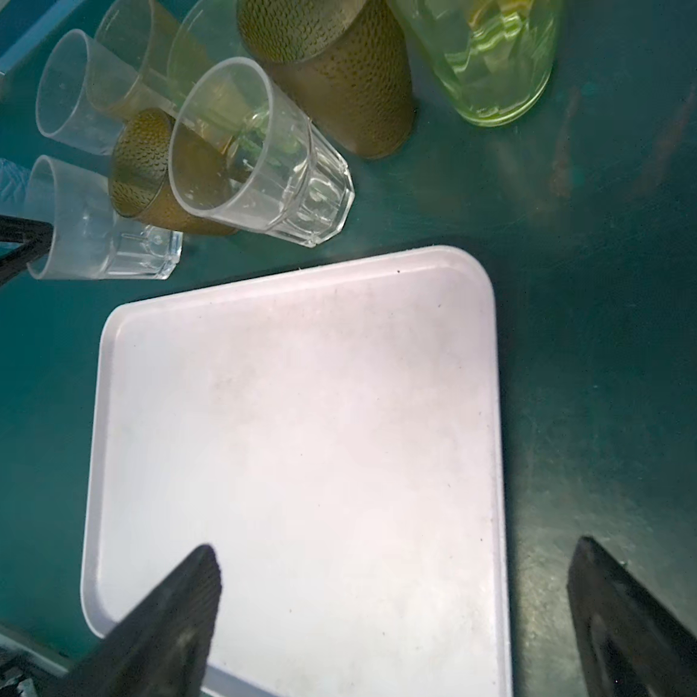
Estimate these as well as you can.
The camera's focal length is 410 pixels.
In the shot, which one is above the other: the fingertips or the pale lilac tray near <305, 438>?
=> The pale lilac tray near <305, 438>.
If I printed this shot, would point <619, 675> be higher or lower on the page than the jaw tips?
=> Lower.
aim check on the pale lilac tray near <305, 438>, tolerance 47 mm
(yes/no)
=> No
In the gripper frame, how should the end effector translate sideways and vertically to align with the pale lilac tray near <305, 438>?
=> 51 mm left; 98 mm down.
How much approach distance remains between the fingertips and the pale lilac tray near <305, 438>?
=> Approx. 157 mm.
